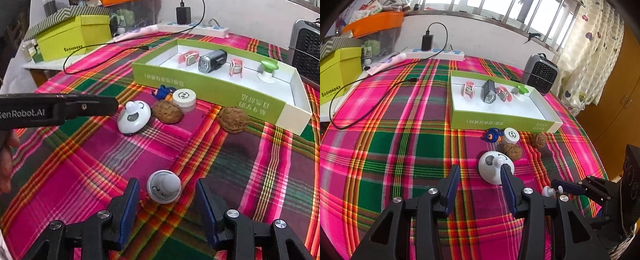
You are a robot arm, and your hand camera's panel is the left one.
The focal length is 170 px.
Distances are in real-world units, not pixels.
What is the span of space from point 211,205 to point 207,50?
0.938 feet

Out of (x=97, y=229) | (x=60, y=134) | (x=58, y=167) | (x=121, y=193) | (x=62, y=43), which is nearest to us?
(x=97, y=229)

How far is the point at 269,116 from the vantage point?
6.20 inches

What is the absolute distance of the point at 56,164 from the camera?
154 millimetres

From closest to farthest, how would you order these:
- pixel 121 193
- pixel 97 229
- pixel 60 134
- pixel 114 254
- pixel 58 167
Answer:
1. pixel 97 229
2. pixel 114 254
3. pixel 121 193
4. pixel 58 167
5. pixel 60 134

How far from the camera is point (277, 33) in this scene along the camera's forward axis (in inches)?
16.36

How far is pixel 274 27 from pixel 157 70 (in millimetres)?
560

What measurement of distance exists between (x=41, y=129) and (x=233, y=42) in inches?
19.61

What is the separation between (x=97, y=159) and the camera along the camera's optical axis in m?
0.155

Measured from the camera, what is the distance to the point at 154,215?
4.41 inches

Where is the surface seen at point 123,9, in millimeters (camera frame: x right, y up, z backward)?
(-148, 477, -511)

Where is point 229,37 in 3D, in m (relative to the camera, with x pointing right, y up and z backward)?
(0.215, 0.299, -0.432)

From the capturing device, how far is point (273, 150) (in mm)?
138

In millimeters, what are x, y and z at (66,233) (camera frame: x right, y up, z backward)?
(-48, -51, -61)

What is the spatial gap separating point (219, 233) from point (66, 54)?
1.999 ft

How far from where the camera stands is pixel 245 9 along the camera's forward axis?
43.2 cm

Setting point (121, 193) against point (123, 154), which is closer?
point (121, 193)

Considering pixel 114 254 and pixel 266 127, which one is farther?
pixel 266 127

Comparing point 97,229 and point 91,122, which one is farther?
point 91,122

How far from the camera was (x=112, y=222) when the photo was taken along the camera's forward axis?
0.072 meters

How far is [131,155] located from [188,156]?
0.176ft

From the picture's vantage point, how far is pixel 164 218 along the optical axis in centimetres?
11.0

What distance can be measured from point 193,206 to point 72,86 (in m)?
0.295
